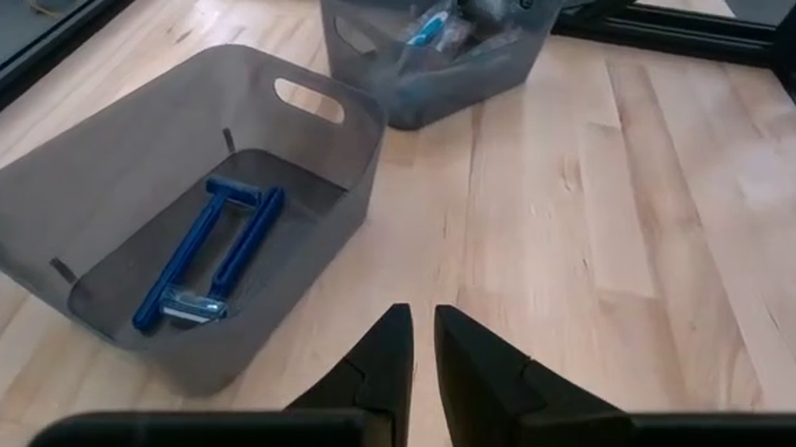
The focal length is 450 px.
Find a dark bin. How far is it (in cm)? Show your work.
Position in the image: (77, 218)
Edge pixels: (73, 318), (280, 60)
Apparent size = √((280 − 73)² + (318 − 60)²) = 331 px
Real size ≈ 20.3 cm
Depth = focal length × real size / apparent size = 450 × 20.3 / 331 = 27.6 cm
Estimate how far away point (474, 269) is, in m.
0.299
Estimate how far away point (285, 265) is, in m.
0.226
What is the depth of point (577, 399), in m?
0.062
